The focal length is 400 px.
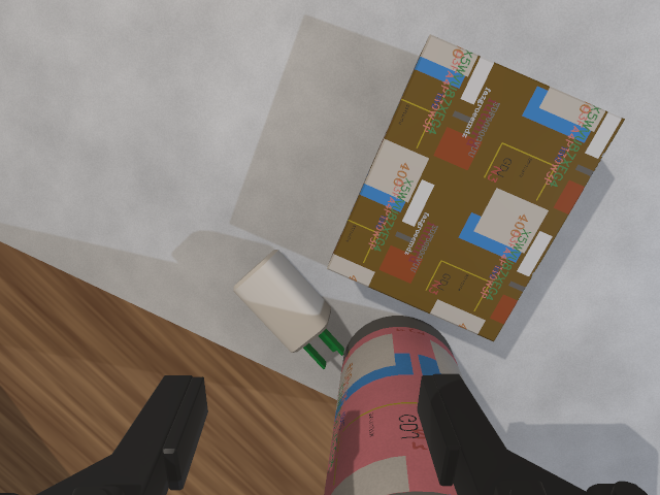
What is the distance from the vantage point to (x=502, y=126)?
16.0 cm

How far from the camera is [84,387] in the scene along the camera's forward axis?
0.837ft

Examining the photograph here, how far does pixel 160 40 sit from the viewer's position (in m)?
0.20

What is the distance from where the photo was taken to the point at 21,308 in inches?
9.71

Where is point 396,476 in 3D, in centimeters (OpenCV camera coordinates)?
(1.9, 6.4, 11.3)

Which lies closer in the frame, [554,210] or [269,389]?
[554,210]

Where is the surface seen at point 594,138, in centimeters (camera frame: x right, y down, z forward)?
(10.4, -4.3, 15.8)

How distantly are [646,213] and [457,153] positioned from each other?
110 millimetres

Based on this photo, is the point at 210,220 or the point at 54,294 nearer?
the point at 210,220

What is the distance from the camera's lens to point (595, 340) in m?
0.21

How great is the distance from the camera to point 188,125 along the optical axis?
0.689 feet

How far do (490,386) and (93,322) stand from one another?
23.7cm

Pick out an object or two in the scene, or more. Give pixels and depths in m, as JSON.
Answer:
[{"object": "plug", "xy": [288, 305], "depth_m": 0.196}, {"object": "box", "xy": [469, 188], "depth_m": 0.167}]

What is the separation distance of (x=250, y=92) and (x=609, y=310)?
8.56 inches

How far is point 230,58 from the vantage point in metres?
0.20

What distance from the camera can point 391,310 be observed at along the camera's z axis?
8.73 inches

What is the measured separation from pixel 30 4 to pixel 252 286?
0.18 metres

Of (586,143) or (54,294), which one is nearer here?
(586,143)
